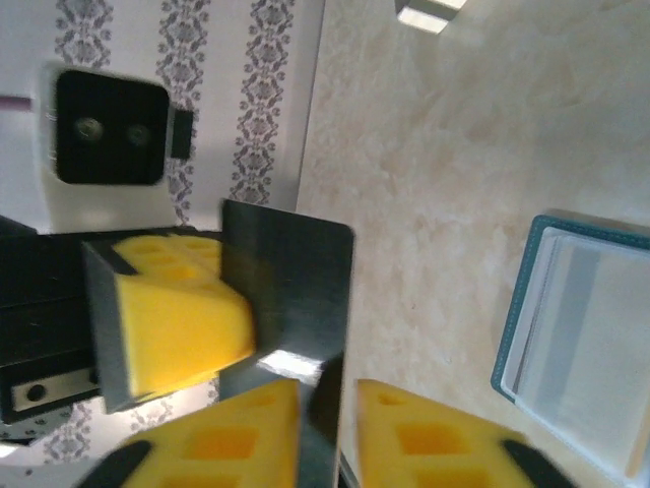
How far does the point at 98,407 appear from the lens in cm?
62.2

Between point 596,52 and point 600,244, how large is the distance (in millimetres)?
99

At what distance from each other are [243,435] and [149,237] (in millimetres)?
100

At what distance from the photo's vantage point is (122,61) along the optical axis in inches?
23.49

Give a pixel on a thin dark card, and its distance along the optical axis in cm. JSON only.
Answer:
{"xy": [290, 295], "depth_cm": 9.4}

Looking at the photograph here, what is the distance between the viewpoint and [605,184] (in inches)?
7.38

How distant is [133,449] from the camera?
0.201 ft

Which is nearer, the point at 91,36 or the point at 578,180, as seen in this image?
the point at 578,180

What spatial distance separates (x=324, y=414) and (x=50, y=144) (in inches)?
5.25

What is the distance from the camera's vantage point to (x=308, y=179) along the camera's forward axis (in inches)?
24.52

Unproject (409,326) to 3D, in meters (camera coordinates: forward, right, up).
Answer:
(0.331, 0.070, -0.065)

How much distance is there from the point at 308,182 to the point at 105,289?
518mm

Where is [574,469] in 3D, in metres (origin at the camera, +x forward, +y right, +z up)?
(0.191, 0.120, -0.107)

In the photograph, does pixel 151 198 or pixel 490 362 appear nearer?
pixel 151 198

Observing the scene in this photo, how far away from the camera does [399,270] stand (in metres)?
0.353

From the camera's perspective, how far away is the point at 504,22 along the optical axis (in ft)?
0.841

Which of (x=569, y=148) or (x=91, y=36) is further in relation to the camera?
(x=91, y=36)

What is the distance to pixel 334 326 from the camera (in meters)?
0.087
